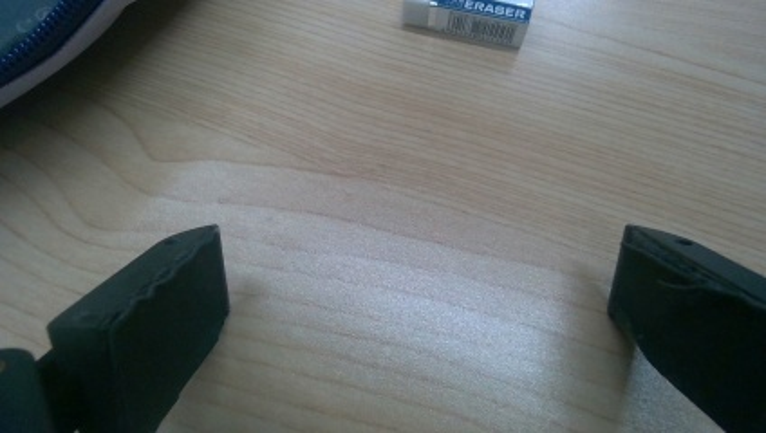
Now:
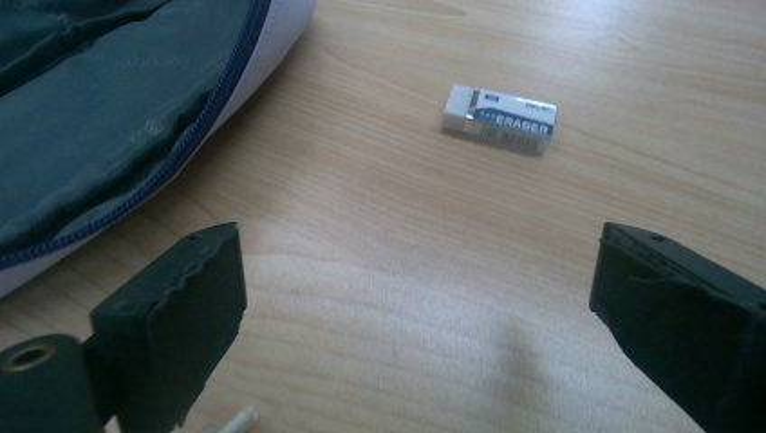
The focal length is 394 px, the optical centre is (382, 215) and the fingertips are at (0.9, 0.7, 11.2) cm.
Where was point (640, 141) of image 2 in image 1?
[630, 33]
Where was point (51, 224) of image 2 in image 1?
out of view
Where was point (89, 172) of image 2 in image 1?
out of view
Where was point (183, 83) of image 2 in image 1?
out of view
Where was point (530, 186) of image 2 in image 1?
[505, 81]
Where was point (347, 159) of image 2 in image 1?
[292, 58]
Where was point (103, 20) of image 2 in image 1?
out of view
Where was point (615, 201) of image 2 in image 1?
[603, 94]
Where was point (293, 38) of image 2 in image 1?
out of view
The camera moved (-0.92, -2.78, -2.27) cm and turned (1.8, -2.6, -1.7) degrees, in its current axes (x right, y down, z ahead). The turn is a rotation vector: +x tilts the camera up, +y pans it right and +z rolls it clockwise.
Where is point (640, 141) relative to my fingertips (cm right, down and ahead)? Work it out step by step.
In image 1: (630, 33)
Lens distortion: small
With the camera's turn undone = (630, 33) rotated by (-1.8, 2.6, 1.7) degrees = (657, 50)
Parallax in y = 50 - 141 = -91 px
Pixels from centre = 50 - 215 = -165 px
Depth = (focal length * move down - pixels from centre * move ahead) / parallax = (394 * (-2.78) - (-165) * (-2.27)) / (-91) = (-1095.32 - 374.55) / (-91) = -1469.87 / (-91) = 16.2 cm
Right of the camera = (x - centre x) * depth / focal length = (640 - 382) * 16.2 / 394 = 10.6 cm
Down from the camera = (y - centre y) * depth / focal length = (141 - 215) * 16.2 / 394 = -3.0 cm
Offset = (right, down, depth) - fingertips = (10.6, -3.0, 16.2) - (0.9, 0.7, 11.2) = (9.7, -3.7, 5.0) cm
Would closing now pinch that exact spot? no
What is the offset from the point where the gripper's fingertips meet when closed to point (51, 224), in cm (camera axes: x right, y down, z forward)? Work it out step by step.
In image 1: out of view, so can't triangulate
Depth ≈ 13.3 cm
Right of the camera = (x - centre x) * depth / focal length = (51 - 382) * 13.3 / 394 = -11.2 cm
Down from the camera = (y - centre y) * depth / focal length = (224 - 215) * 13.3 / 394 = 0.3 cm
Offset = (right, down, depth) - fingertips = (-11.2, 0.3, 13.3) - (0.9, 0.7, 11.2) = (-12.1, -0.4, 2.1) cm
Would closing now pinch that exact spot? no
